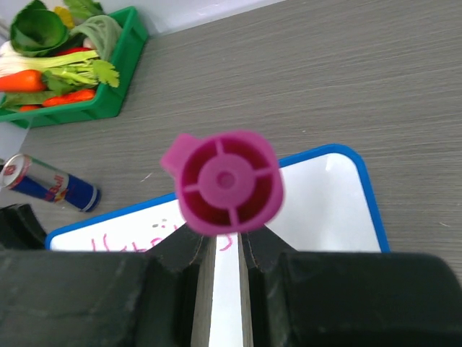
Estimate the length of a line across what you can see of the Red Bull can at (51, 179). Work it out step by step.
True size ≈ 4.8 cm
Opposite edges: (45, 200), (55, 168)
Size in pixels = √((55 - 45)² + (200 - 168)²) = 34 px
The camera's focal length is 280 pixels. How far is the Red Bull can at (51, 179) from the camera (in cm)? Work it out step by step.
Depth = focal length × true size / size in pixels = 280 × 4.8 / 34 = 39.5 cm
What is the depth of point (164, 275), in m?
0.043
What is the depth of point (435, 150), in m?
0.294
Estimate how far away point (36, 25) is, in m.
0.541
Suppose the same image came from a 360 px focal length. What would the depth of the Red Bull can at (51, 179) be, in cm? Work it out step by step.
Depth = focal length × true size / size in pixels = 360 × 4.8 / 34 = 50.8 cm
